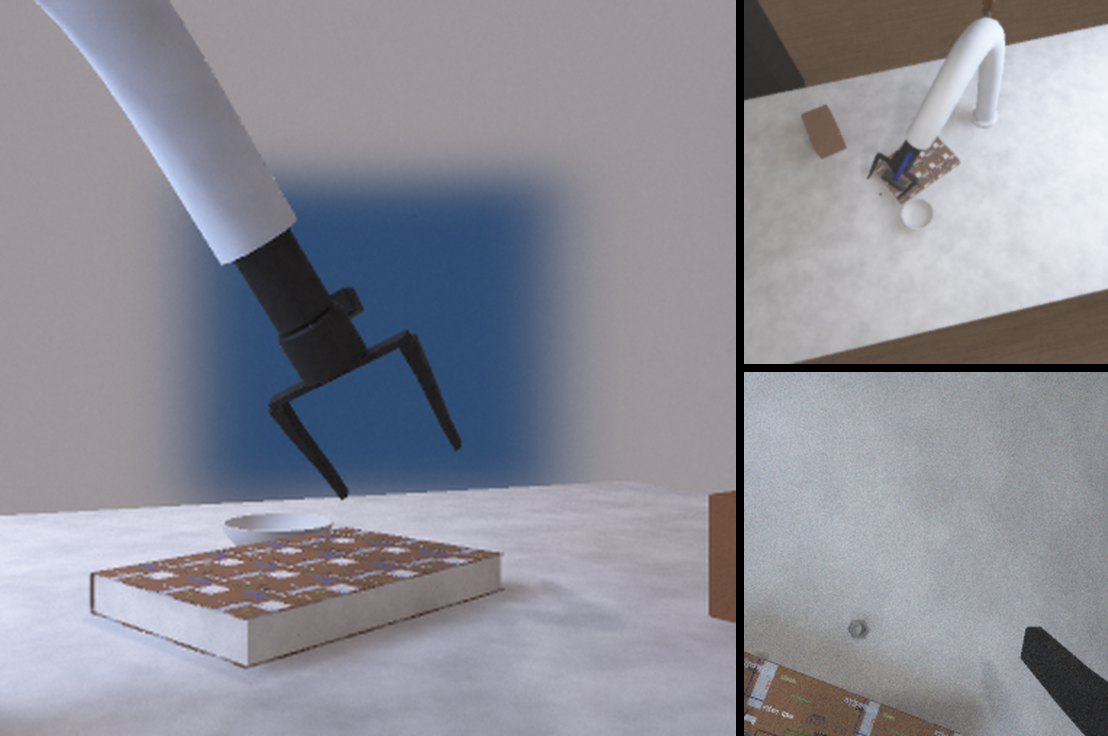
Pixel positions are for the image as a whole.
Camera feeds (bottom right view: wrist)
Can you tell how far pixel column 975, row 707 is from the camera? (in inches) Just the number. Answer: 9.7
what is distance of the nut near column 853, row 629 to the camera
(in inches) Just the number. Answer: 7.9
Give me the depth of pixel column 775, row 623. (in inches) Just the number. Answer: 7.1
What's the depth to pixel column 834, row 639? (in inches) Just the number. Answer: 7.8
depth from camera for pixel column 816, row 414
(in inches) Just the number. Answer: 8.3
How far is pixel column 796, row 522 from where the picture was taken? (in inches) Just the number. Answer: 7.7
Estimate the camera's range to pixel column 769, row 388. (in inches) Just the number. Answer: 7.7
